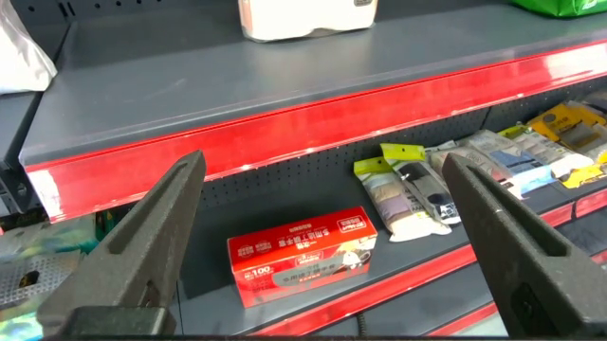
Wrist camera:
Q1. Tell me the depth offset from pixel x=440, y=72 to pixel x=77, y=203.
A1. -61 millimetres

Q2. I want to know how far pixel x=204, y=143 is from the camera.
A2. 236 millimetres

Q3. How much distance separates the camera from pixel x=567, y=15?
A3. 385 millimetres

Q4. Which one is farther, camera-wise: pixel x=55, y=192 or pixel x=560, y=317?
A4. Pixel x=55, y=192

